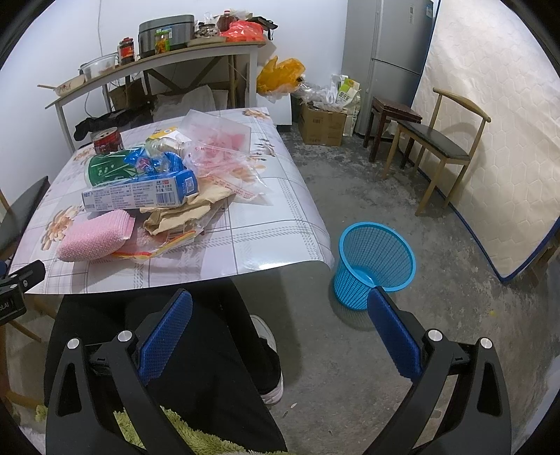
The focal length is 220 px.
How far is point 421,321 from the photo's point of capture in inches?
24.68

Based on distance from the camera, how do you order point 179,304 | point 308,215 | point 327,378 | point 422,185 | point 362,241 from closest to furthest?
point 179,304 < point 308,215 < point 327,378 < point 362,241 < point 422,185

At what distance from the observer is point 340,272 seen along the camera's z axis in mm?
623

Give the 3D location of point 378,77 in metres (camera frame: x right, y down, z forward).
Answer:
(0.815, -1.245, 1.267)

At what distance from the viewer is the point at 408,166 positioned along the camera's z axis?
56.18 inches

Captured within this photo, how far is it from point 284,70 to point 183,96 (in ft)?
2.908

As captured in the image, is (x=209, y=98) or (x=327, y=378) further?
(x=209, y=98)

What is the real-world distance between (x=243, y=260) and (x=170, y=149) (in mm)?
221

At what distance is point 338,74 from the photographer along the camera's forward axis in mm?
1742

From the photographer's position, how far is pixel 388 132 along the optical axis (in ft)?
3.941

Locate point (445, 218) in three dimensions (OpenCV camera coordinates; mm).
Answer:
(1042, -82, 1043)

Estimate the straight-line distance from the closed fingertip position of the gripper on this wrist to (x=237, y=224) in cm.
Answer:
14.6

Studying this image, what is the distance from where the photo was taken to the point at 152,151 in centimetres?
25.7

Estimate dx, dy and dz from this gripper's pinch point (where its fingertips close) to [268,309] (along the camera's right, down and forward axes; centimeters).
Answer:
(-3.3, 21.9, 54.1)

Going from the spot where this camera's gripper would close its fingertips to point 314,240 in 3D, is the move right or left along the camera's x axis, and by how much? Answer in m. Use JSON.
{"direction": "right", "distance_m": 0.042}

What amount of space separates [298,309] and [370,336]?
26.3 centimetres

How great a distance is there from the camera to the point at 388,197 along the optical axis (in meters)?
1.124

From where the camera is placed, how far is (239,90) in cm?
148.4

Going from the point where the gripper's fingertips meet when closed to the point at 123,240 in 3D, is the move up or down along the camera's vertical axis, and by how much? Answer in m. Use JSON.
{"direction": "up", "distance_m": 0.026}

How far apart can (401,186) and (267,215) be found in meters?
1.290

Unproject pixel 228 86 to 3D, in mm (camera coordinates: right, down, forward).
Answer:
(-386, -1127, 1373)

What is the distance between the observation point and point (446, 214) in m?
1.067

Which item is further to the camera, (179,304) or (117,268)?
(117,268)

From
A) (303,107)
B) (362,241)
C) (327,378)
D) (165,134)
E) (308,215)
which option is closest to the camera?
(308,215)

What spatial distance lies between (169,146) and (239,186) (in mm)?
136

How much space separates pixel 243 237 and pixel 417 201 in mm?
1275

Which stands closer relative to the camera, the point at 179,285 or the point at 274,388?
the point at 179,285
